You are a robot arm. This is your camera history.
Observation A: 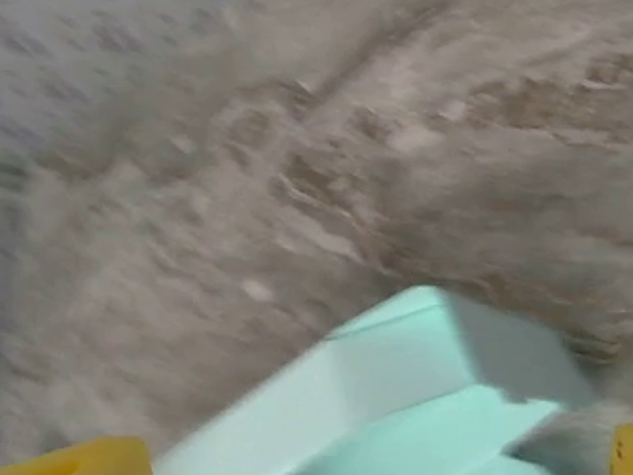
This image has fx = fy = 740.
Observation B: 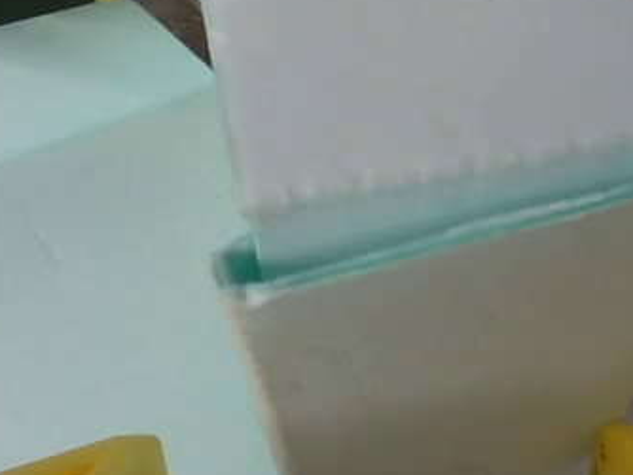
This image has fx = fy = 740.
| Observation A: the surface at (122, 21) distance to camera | 65.8 centimetres |
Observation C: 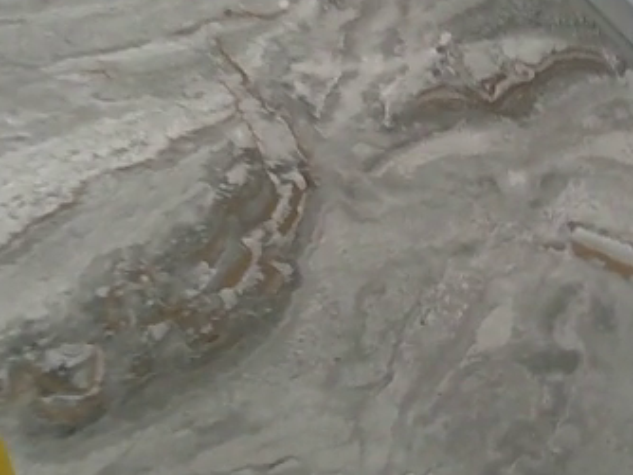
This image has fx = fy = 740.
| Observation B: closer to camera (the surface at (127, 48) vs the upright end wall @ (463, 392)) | the upright end wall @ (463, 392) |
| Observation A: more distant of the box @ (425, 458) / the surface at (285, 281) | the surface at (285, 281) |
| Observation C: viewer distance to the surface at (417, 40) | 26.8 centimetres |
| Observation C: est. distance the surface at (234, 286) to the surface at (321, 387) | 3.8 centimetres |
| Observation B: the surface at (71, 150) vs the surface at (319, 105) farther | the surface at (71, 150) |
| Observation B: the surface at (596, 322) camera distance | 7.1 centimetres |
